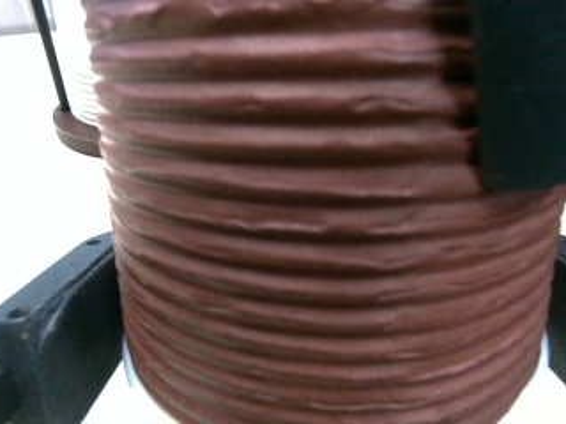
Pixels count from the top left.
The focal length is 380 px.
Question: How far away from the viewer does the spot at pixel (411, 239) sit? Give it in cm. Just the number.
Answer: 4.6

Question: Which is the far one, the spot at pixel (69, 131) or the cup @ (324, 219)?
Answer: spot at pixel (69, 131)

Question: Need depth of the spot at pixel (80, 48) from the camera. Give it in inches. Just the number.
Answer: 9.1

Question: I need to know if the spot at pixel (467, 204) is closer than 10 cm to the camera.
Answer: yes

